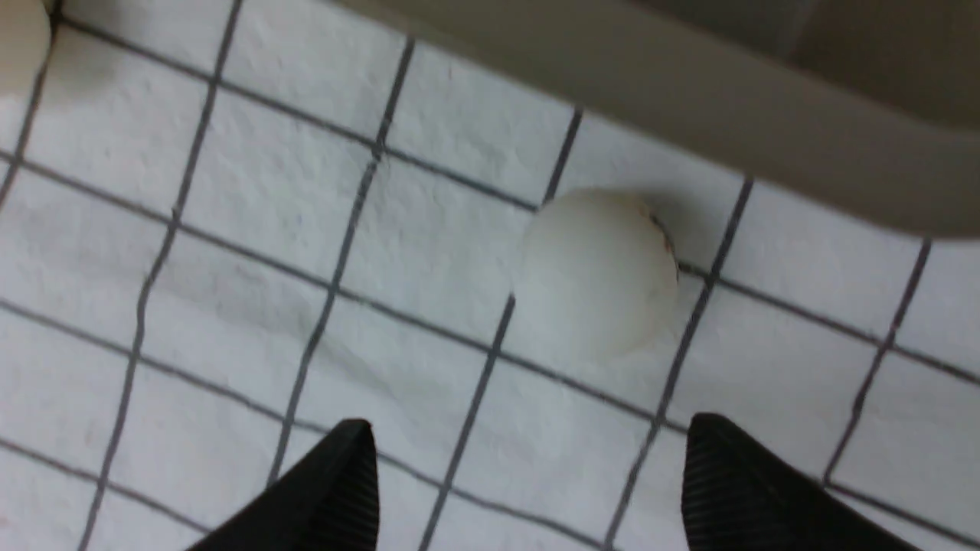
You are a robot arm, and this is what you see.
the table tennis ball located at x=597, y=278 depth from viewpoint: 0.15 m
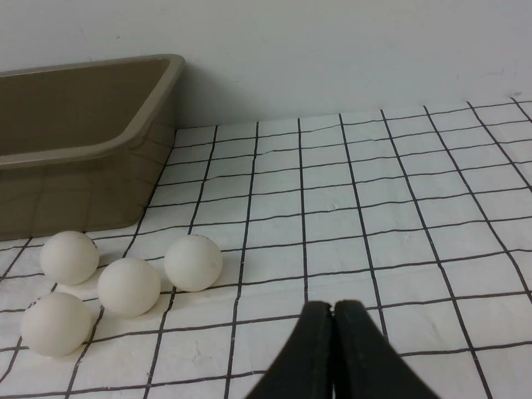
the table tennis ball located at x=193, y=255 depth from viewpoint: 0.35 m
